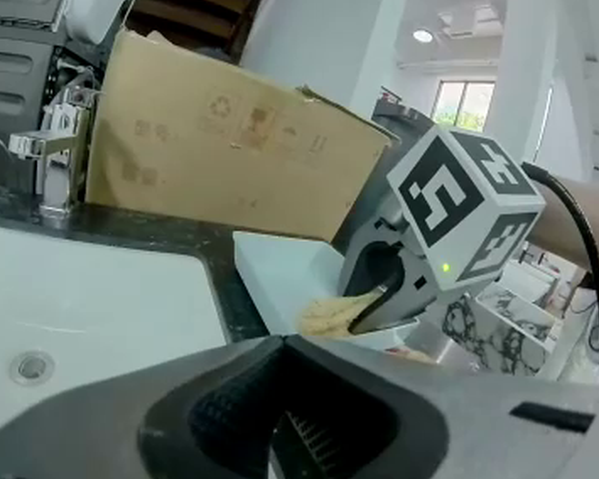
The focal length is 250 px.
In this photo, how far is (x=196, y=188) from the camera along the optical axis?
40.5 centimetres

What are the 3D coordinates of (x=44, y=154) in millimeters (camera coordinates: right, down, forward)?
(-251, -79, 173)

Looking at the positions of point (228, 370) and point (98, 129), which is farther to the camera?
point (98, 129)

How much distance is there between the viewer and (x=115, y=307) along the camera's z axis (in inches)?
8.48

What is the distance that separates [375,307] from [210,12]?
7.578 ft

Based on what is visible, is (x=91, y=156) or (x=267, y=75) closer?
(x=91, y=156)

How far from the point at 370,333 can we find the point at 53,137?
387 millimetres

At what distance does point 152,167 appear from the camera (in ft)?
1.18

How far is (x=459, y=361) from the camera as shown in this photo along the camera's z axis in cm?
27.0

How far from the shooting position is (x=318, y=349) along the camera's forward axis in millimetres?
98

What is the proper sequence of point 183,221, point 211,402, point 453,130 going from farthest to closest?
point 183,221
point 453,130
point 211,402

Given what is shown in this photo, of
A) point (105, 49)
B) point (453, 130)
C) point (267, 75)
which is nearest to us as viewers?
point (453, 130)

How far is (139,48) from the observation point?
10.28 inches

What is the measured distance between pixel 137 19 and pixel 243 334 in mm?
2488

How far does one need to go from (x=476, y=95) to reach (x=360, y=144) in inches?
210.53

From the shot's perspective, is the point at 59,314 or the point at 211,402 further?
the point at 59,314

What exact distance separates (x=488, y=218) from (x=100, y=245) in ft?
1.28

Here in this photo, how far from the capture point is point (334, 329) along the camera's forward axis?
0.778 feet

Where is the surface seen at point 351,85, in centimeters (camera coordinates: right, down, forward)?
(17.0, -47.3, 69.9)

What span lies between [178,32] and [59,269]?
7.700ft

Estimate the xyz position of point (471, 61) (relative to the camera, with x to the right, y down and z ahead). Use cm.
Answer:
(322.7, -313.3, 355.3)

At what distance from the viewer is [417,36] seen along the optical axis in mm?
3931

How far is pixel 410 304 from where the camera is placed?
204mm
